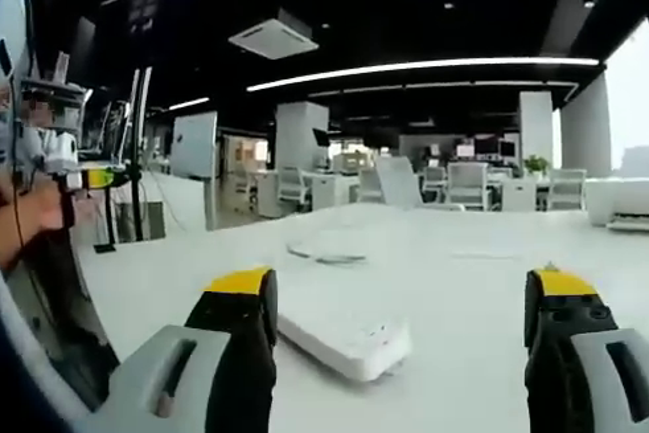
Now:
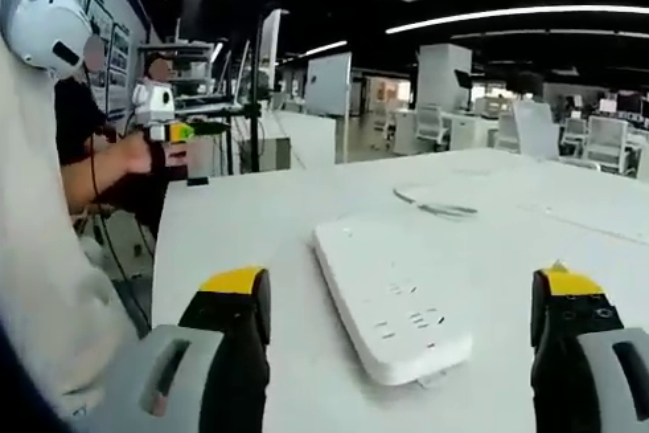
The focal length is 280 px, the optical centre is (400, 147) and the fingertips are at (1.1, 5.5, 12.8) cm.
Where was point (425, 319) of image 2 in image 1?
[370, 329]
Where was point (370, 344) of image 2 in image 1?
[337, 347]
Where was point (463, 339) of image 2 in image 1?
[404, 337]
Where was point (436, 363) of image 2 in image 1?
[392, 357]
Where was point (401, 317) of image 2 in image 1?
[352, 331]
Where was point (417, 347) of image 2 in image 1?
[375, 345]
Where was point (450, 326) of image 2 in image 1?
[391, 329]
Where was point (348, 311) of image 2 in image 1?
[299, 330]
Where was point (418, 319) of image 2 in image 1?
[365, 331]
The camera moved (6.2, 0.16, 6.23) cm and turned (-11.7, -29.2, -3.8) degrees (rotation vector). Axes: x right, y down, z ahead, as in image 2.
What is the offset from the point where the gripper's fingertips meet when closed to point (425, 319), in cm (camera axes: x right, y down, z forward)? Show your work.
Same point in image 1: (370, 329)
Lens distortion: too large to triangulate
Estimated depth ≈ 16.4 cm
Right of the camera ≈ 1.7 cm
Down from the camera ≈ 11.7 cm
From the fingertips = (right, down, depth) − fingertips = (1.7, 11.7, 16.4) − (1.1, 5.5, 12.8) = (0.6, 6.2, 3.6) cm
Between the fingers? no
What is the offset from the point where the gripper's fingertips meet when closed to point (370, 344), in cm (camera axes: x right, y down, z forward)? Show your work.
Same point in image 1: (337, 347)
Lens distortion: too large to triangulate
Estimated depth ≈ 13.6 cm
Right of the camera ≈ -1.8 cm
Down from the camera ≈ 11.8 cm
From the fingertips = (right, down, depth) − fingertips = (-1.8, 11.8, 13.6) − (1.1, 5.5, 12.8) = (-2.9, 6.3, 0.8) cm
Between the fingers? no
